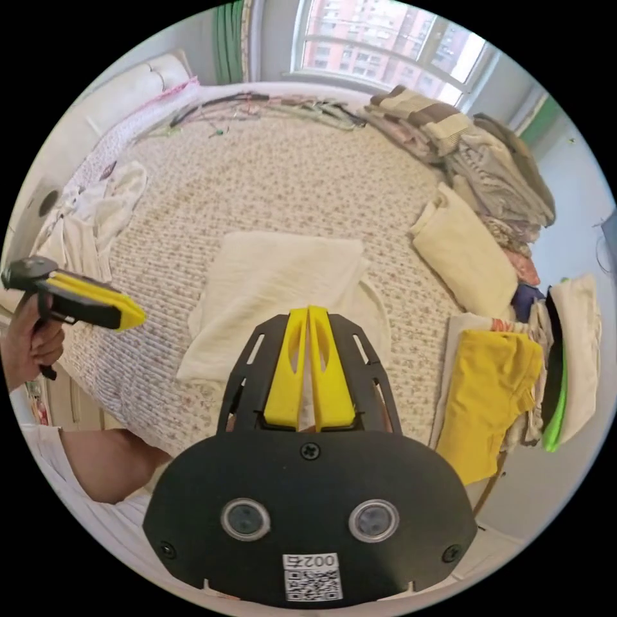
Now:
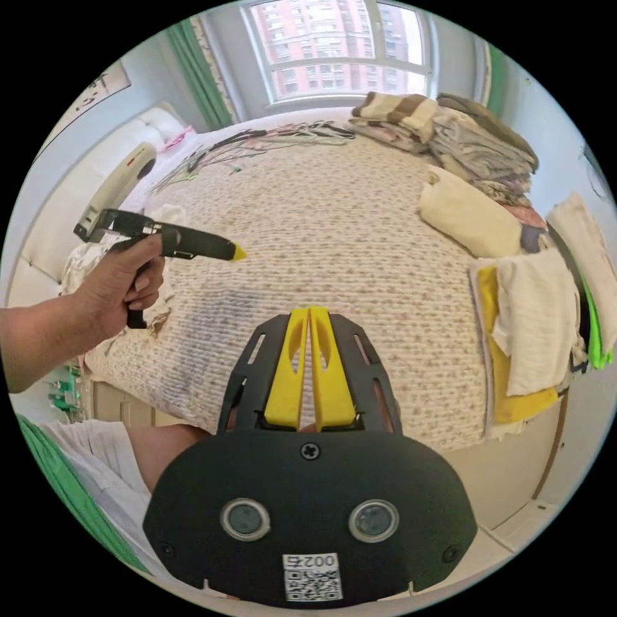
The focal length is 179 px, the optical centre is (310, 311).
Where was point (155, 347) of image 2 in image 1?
[90, 339]
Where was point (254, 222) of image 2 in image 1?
[211, 203]
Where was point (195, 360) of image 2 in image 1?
[125, 365]
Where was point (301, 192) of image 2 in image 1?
[278, 175]
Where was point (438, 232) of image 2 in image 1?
[426, 267]
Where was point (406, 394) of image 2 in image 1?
hidden
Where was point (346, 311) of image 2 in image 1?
hidden
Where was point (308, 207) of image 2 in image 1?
[279, 197]
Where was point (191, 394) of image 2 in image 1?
[123, 400]
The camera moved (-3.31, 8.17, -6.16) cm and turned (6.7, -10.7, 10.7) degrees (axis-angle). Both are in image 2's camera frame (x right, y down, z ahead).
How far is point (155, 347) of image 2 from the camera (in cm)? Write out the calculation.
In image 1: (90, 339)
Lens distortion: too large to triangulate
Depth ≈ 32.8 cm
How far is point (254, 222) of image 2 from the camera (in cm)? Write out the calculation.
In image 1: (211, 203)
Lens distortion: too large to triangulate
Depth ≈ 41.8 cm
